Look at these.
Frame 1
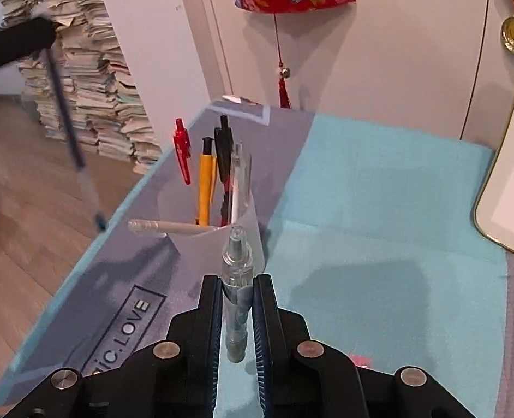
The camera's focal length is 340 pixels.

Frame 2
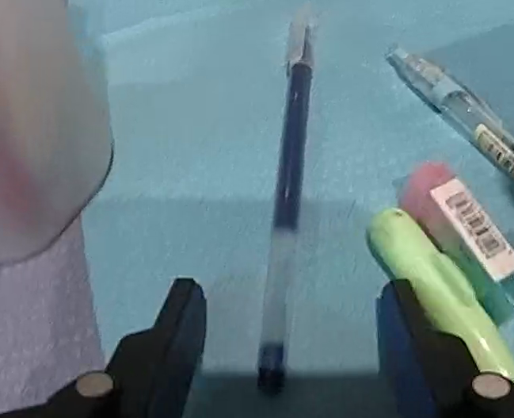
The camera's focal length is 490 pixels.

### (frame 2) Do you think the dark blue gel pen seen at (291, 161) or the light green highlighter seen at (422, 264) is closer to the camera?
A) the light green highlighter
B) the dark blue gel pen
A

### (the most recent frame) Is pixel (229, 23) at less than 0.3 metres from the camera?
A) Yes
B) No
A

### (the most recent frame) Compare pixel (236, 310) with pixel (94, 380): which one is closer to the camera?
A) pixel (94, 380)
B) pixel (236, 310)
A

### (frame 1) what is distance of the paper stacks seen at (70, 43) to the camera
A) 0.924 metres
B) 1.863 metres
A

